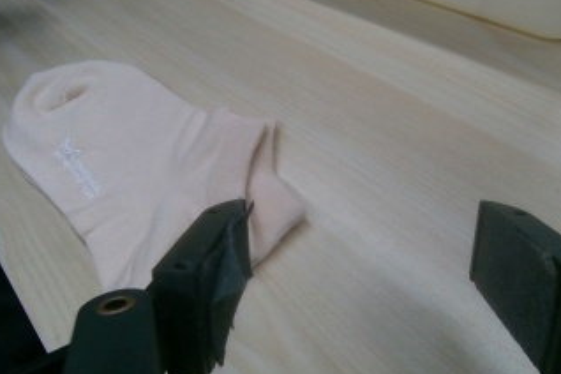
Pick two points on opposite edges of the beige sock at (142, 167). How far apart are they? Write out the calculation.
Actual size ≈ 12.3 cm
Edge pixels: (41, 189), (272, 141)
Size in the image = √((272 - 41)² + (189 - 141)²) = 236 px
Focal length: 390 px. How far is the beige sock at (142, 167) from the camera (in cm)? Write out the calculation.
Distance = focal length × actual size / size in the image = 390 × 12.3 / 236 = 20.3 cm
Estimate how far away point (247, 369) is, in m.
0.135
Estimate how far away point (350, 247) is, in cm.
15.2
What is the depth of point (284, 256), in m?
0.155
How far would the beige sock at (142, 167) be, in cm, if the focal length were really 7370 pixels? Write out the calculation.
Distance = focal length × actual size / size in the image = 7370 × 12.3 / 236 = 384.1 cm
